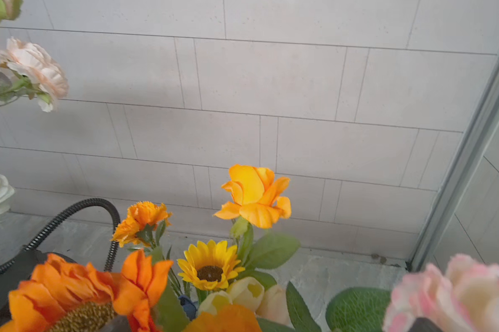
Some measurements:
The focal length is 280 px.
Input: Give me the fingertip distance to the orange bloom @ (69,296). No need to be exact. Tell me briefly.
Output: My estimate: 0.12 m.
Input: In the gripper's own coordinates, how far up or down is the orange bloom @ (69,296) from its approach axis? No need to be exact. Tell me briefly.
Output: It's 0.04 m down.
